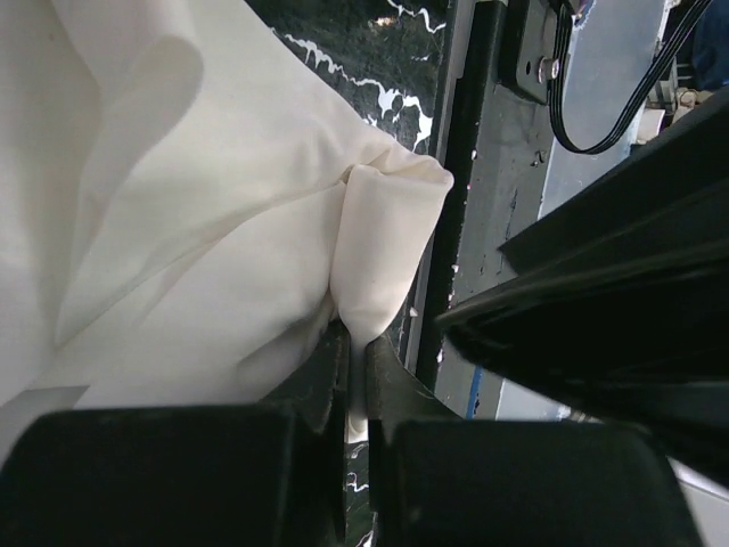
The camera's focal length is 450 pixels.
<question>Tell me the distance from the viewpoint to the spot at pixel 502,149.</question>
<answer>0.237 m</answer>
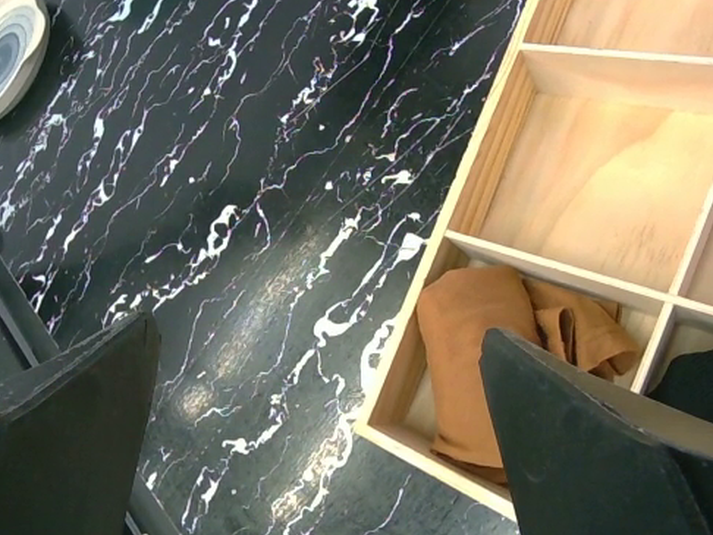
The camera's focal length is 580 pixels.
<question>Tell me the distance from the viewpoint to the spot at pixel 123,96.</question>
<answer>0.547 m</answer>
